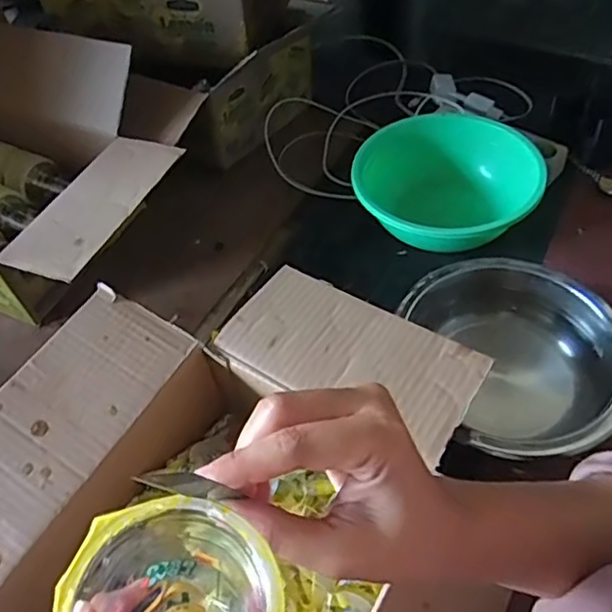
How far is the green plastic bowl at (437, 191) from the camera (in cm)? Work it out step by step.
Endpoints: (351, 183), (547, 183)
Actual size ≈ 25.5 cm
Size in pixels = 547 - 351 = 196 px
Focal length ≈ 610 px
Distance = focal length × actual size / size in pixels = 610 × 25.5 / 196 = 79.4 cm
